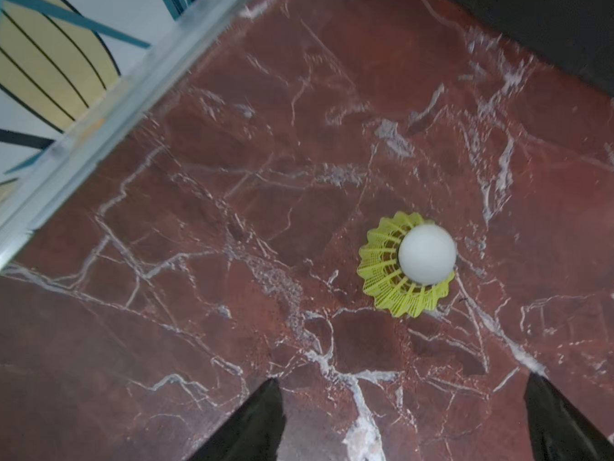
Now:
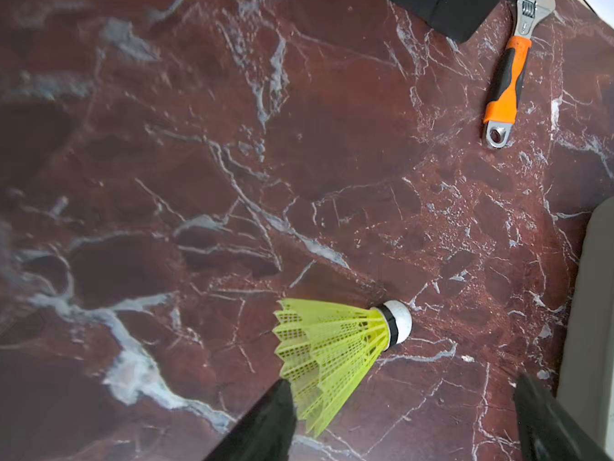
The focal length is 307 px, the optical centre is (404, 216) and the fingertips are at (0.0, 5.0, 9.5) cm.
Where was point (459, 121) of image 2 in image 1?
out of view
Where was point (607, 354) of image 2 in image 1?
out of view
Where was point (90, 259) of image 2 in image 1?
[346, 327]
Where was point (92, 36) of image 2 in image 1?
[370, 134]
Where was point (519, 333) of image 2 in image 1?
out of view
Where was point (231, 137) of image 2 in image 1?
[460, 231]
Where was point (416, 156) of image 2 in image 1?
out of view
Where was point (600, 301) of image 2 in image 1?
out of view
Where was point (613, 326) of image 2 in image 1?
out of view
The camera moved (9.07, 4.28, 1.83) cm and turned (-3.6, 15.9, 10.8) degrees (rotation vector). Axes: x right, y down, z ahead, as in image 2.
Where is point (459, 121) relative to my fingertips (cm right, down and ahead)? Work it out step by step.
Match in image 1: out of view, so can't triangulate
Estimated depth ≈ 26.9 cm
Right of the camera ≈ 4.8 cm
Down from the camera ≈ -7.8 cm
From the fingertips = (right, down, depth) - fingertips = (4.8, -7.8, 26.9) - (0.0, 5.0, 9.5) = (4.8, -12.8, 17.4) cm
Between the fingers? no
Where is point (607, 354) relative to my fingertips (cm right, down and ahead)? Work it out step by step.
Match in image 1: out of view, so can't triangulate
Estimated depth ≈ 20.7 cm
Right of the camera ≈ 13.7 cm
Down from the camera ≈ 8.8 cm
From the fingertips = (right, down, depth) - fingertips = (13.7, 8.8, 20.7) - (0.0, 5.0, 9.5) = (13.7, 3.8, 11.2) cm
Between the fingers? no
